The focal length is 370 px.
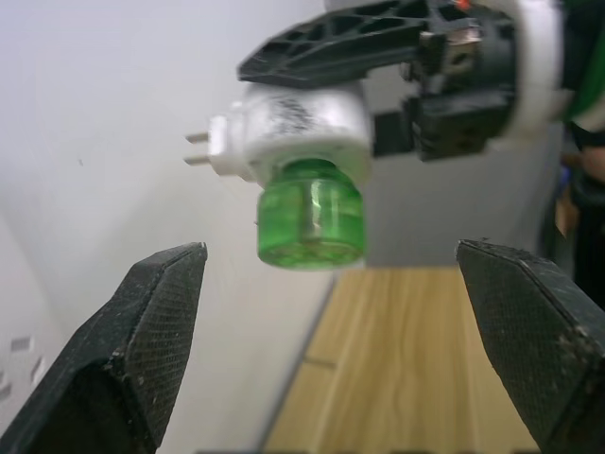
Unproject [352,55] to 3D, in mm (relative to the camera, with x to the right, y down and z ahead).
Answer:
(17, -51, 113)

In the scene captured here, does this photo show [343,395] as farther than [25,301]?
Yes

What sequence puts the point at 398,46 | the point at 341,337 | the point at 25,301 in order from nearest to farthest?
the point at 398,46 → the point at 25,301 → the point at 341,337

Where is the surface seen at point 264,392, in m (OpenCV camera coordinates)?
(-0.034, 0.172, 0.377)

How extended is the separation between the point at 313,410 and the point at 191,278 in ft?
1.15

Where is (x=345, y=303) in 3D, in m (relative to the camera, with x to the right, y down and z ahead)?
(0.069, 0.115, 0.541)

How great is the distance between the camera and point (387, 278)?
0.57 meters

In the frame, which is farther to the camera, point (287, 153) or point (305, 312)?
point (305, 312)

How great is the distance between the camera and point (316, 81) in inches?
4.54

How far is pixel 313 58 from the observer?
11.3cm

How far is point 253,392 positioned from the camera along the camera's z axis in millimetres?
359

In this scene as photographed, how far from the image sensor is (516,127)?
0.13 metres

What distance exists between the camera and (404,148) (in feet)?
0.51

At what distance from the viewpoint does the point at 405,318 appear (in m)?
0.48

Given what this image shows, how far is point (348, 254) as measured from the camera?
0.409 feet

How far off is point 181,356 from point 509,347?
0.228 feet

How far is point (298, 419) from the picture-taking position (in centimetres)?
37.8

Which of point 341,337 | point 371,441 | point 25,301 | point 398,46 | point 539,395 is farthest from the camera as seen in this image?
point 341,337

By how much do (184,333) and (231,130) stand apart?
0.07 meters

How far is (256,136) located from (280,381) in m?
0.35

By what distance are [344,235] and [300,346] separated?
1.230 ft

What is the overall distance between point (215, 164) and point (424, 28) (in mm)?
79

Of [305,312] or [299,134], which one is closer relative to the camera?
[299,134]
